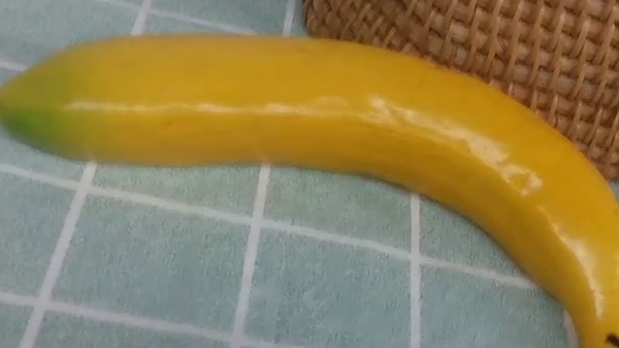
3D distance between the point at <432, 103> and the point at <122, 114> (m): 0.09
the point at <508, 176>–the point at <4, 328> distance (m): 0.14
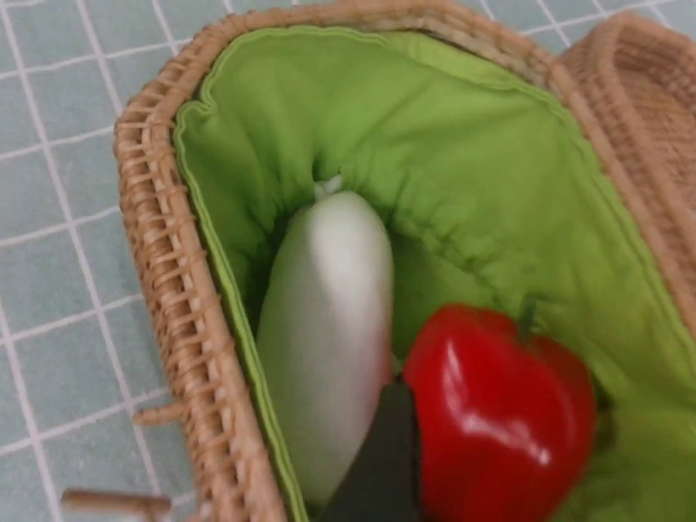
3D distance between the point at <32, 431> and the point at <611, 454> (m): 0.24
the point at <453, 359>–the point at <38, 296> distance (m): 0.21
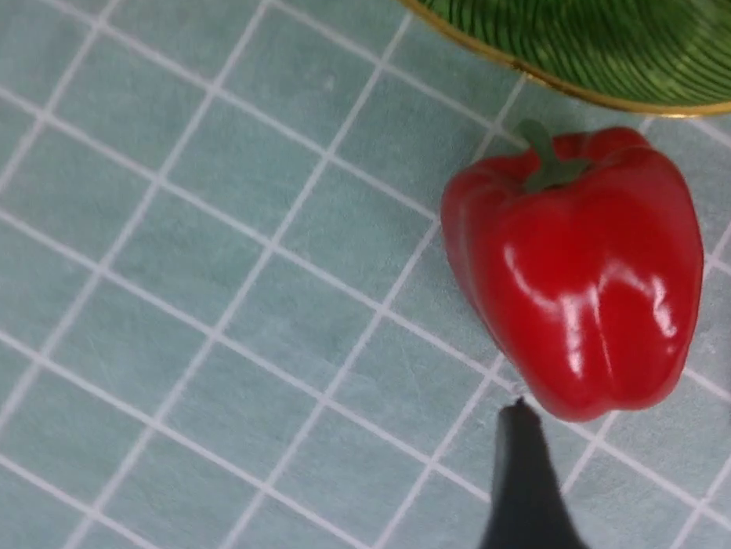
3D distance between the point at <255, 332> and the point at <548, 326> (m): 0.11
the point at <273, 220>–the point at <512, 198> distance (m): 0.09
